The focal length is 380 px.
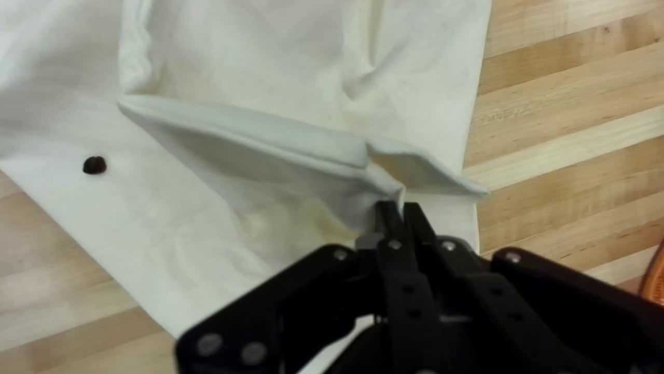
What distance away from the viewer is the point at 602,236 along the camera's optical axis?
34.8 centimetres

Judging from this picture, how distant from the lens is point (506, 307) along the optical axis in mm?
90

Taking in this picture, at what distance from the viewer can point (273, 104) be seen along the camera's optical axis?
0.840 ft

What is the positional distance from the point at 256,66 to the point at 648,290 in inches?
16.23

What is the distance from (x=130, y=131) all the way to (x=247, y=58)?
0.296 ft

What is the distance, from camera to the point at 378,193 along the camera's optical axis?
0.176 m

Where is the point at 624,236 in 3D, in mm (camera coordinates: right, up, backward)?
(270, -45, -352)

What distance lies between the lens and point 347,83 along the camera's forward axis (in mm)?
258

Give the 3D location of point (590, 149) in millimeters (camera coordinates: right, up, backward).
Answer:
(218, 32, -322)

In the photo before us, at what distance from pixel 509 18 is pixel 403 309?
270 millimetres

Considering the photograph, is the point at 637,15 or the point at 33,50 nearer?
the point at 33,50

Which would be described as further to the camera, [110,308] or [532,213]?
[532,213]

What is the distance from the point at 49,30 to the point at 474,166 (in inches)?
11.91

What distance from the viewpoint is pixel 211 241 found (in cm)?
27.5

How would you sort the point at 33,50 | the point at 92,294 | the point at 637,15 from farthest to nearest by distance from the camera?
1. the point at 637,15
2. the point at 92,294
3. the point at 33,50

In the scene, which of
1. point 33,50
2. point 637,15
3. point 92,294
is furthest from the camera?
point 637,15

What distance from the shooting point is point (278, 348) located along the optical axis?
0.085m

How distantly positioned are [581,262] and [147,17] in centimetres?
40.0

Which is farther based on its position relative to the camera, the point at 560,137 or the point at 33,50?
the point at 560,137

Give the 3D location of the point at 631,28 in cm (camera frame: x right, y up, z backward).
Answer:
(23.7, 12.5, -30.1)

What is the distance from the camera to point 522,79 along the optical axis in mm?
294

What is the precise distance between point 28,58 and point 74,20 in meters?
0.035

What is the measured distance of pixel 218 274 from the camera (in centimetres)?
27.8
